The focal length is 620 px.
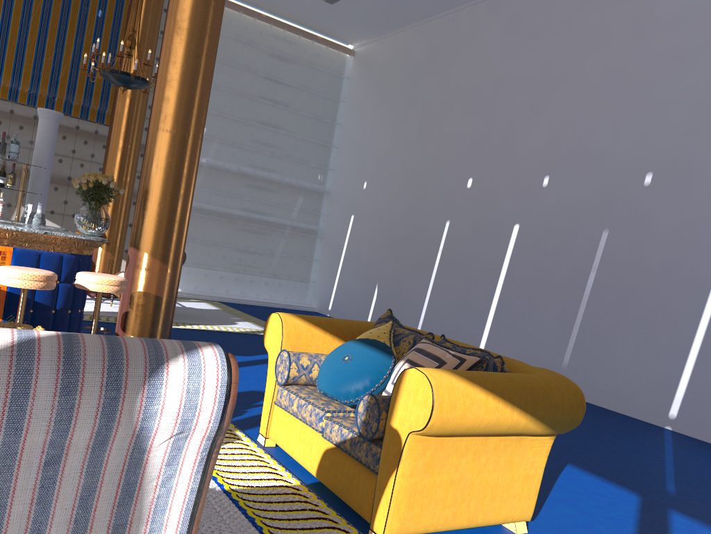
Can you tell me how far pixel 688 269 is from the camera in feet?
22.1

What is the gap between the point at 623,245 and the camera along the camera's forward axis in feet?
24.4

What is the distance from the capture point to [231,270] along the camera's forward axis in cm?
1248

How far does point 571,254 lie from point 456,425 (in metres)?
5.96

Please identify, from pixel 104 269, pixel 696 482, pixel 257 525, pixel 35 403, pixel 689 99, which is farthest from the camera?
pixel 104 269

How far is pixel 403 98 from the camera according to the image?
11708mm

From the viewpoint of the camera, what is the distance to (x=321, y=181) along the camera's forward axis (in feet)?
43.9

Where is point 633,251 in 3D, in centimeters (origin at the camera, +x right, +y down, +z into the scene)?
(315, -26, 732)

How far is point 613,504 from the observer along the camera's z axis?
3881 mm

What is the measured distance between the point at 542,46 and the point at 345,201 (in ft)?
17.5

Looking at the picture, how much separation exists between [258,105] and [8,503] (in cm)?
1190

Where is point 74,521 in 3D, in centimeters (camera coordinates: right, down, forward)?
(-64, 54, 134)

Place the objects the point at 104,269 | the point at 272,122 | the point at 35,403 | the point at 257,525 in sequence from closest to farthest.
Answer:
the point at 35,403 < the point at 257,525 < the point at 104,269 < the point at 272,122

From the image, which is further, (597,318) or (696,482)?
(597,318)

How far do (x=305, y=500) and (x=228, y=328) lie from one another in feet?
18.8

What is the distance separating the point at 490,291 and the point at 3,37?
345 inches

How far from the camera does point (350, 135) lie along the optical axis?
518 inches

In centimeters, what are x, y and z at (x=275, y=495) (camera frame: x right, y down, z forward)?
(-47, 112, 311)

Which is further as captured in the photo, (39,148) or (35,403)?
(39,148)

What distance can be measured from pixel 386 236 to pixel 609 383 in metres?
5.31

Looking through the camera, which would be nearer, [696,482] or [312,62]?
[696,482]

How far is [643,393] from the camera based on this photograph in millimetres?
6994

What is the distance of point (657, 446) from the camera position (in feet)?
18.9
